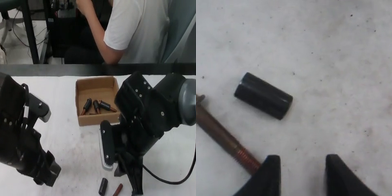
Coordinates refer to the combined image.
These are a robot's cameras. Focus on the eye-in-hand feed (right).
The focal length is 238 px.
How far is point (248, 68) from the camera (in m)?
0.157
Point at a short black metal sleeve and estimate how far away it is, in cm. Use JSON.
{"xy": [263, 95], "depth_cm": 14.5}
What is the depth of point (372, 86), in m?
0.172
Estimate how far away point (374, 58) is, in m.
0.171
